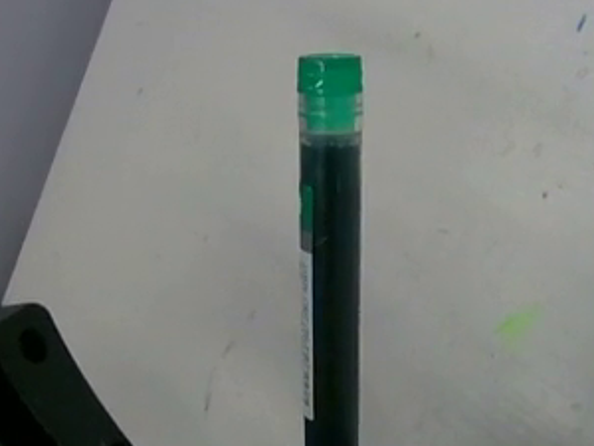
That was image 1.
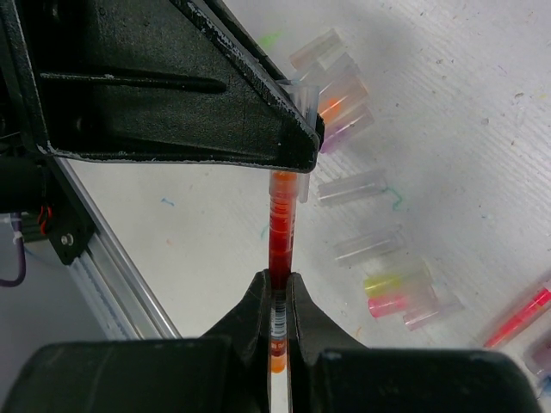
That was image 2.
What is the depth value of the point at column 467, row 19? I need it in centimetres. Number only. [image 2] 17.7
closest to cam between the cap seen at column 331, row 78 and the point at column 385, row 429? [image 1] cap seen at column 331, row 78
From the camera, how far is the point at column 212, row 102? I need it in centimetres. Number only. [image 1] 45.2
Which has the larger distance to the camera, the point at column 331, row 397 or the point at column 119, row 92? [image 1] point at column 119, row 92
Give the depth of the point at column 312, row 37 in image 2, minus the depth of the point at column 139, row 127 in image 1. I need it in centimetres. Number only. -28.6
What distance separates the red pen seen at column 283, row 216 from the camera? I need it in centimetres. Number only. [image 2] 13.0
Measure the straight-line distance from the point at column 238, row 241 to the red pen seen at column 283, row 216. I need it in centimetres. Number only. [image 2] 14.3
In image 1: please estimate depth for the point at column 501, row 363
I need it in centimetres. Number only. 28.3
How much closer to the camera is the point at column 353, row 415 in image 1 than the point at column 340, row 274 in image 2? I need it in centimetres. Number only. 10.0
